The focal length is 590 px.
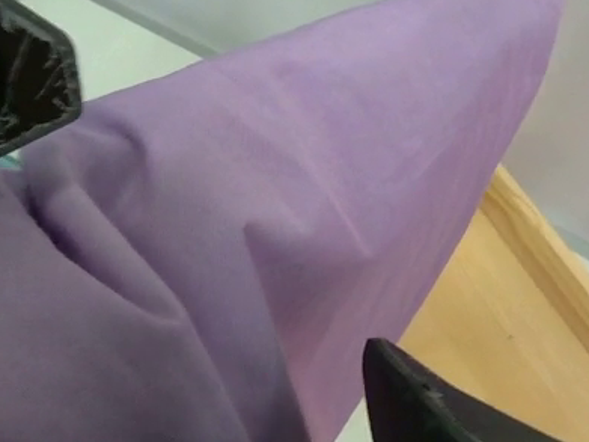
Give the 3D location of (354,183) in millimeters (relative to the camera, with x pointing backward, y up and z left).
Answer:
(-142, 9, -14)

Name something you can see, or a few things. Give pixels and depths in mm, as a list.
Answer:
- purple cloth (228, 248): 113 mm

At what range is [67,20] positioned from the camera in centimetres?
68.3

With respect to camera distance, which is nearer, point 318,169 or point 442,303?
point 318,169

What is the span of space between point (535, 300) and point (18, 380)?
1.936 ft

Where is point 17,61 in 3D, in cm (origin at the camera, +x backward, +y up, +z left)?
(-7.3, 2.0, 3.5)

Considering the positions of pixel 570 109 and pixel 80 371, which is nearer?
pixel 80 371

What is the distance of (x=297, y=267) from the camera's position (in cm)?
12.6

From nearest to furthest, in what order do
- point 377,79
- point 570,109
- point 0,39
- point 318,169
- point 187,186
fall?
1. point 0,39
2. point 187,186
3. point 318,169
4. point 377,79
5. point 570,109

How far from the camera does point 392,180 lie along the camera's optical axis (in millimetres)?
151

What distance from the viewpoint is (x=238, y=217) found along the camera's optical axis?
117mm

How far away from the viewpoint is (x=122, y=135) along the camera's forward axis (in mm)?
114

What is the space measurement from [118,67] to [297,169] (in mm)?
585

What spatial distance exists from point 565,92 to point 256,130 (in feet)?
1.65

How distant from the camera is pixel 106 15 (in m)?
0.70

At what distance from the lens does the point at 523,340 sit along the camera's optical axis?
568 mm

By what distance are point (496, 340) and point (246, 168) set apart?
49.8 centimetres

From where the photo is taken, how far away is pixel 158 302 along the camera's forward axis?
3.75 inches
